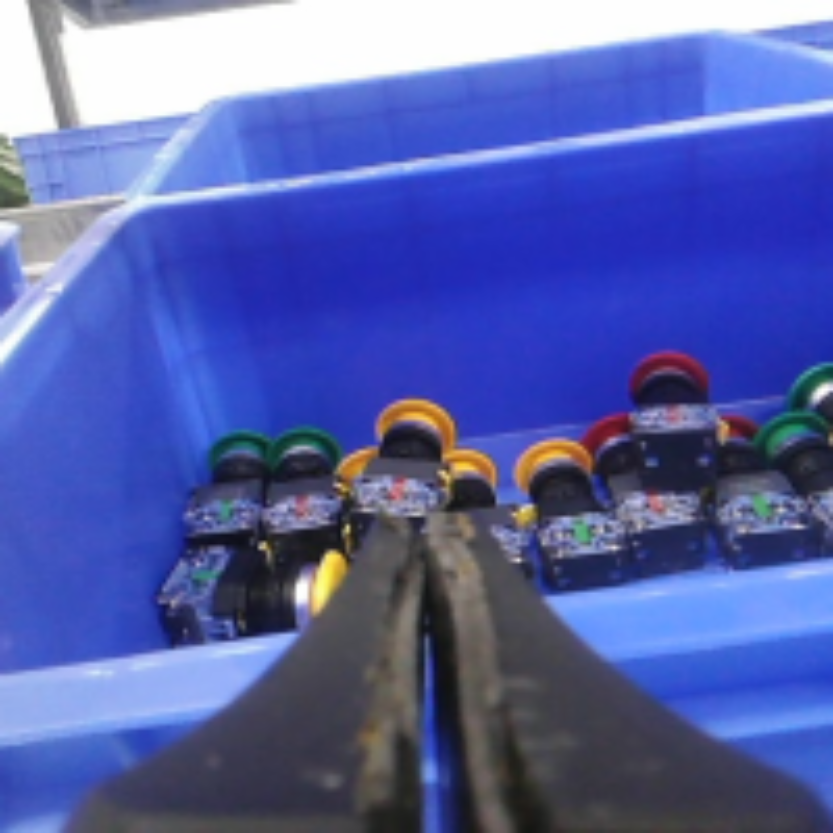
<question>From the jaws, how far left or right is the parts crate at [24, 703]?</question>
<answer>7.2 centimeters to the left</answer>
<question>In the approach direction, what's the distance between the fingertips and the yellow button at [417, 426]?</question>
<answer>26.2 centimeters</answer>
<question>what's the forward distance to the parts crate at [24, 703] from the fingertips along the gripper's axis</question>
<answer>3.1 centimeters</answer>
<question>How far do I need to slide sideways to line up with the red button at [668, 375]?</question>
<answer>12.3 centimeters to the right</answer>
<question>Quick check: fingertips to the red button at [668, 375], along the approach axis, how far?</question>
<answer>29.1 centimeters</answer>
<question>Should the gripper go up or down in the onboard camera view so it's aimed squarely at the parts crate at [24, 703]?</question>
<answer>down</answer>
